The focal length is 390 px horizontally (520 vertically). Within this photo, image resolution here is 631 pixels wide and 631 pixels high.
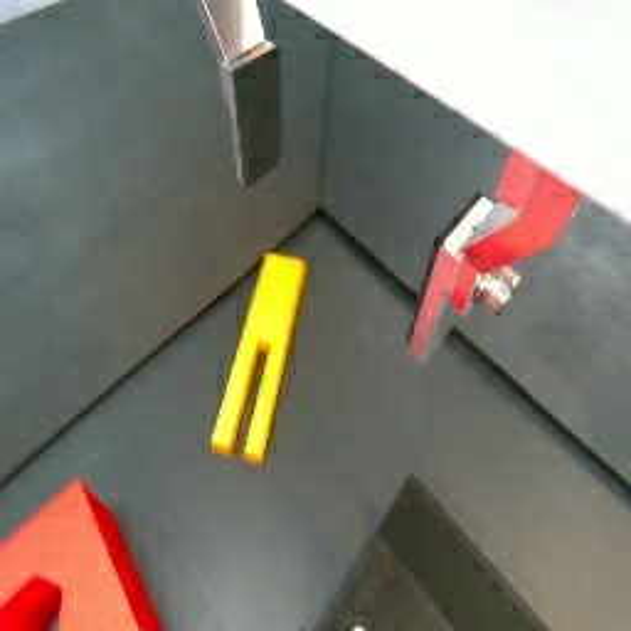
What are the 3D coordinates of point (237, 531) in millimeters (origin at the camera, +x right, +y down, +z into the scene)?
(-50, 113, 271)

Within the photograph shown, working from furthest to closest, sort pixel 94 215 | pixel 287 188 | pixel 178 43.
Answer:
pixel 287 188
pixel 178 43
pixel 94 215

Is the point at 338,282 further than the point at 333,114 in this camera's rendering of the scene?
No

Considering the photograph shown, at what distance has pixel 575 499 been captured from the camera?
11.03 inches

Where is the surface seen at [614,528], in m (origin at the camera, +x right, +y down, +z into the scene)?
(0.217, 0.112, 0.271)

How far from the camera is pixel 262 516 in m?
0.276

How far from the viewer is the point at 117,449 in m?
0.299

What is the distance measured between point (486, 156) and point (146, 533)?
13.79 inches

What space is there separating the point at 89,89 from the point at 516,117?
0.328 m

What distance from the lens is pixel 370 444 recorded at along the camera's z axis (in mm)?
300

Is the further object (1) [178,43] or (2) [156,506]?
(1) [178,43]

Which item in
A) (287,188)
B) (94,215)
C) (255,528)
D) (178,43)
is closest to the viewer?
(255,528)

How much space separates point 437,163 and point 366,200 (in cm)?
7.2

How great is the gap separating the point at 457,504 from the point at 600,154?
257 millimetres

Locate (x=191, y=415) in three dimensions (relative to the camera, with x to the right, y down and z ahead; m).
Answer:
(-0.095, 0.059, 0.312)

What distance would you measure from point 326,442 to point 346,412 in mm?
25

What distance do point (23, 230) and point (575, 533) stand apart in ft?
1.410

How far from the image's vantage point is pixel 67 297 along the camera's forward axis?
29.6 cm

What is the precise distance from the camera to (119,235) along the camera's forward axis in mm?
314

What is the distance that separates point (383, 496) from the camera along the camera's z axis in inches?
11.10

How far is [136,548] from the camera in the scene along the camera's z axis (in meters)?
0.266

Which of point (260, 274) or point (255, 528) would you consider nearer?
point (255, 528)

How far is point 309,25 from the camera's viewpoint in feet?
1.297
